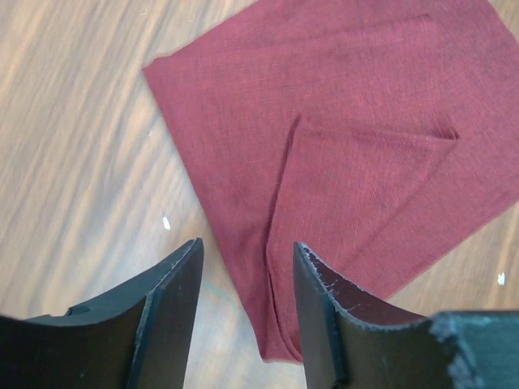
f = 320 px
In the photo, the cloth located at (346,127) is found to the right of the gripper.
